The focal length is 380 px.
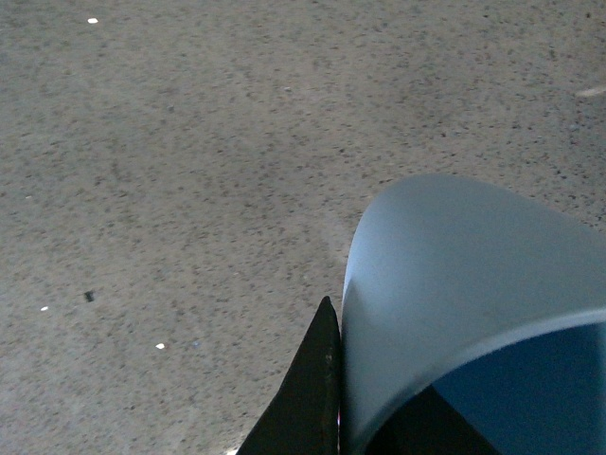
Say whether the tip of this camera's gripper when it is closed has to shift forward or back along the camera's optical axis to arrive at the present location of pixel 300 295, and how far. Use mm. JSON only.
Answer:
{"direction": "forward", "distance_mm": 154}

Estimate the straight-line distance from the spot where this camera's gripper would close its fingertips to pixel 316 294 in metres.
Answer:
0.155

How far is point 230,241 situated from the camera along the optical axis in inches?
10.03

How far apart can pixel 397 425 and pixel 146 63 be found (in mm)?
266

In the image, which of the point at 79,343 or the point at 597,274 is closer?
the point at 597,274

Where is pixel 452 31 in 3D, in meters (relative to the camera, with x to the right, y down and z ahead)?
(0.096, -0.129, 0.240)

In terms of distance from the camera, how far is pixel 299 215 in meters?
0.253

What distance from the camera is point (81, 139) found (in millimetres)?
254

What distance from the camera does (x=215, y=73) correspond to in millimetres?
249

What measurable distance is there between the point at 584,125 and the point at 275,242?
8.28 inches

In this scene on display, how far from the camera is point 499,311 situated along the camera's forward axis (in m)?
0.061

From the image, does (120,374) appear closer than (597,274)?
No

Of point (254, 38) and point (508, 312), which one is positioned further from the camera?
point (254, 38)

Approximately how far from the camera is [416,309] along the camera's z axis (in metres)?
0.072

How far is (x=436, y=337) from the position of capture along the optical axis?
63 mm

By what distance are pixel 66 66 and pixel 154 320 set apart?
18.2 centimetres

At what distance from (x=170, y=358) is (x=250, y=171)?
140mm

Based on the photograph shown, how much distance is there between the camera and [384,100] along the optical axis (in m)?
0.246

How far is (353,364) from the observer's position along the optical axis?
74 millimetres

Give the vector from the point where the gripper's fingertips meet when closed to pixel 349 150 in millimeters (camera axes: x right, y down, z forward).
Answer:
(22, -76, 147)

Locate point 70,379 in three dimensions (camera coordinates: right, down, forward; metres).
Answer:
(-0.164, 0.103, 0.264)

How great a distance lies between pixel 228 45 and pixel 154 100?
6.1cm

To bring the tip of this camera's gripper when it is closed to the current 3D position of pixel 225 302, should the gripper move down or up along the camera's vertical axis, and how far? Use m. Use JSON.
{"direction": "down", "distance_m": 0.026}

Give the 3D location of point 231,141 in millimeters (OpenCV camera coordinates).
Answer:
(-47, -61, 251)

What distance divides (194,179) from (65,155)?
0.296 ft
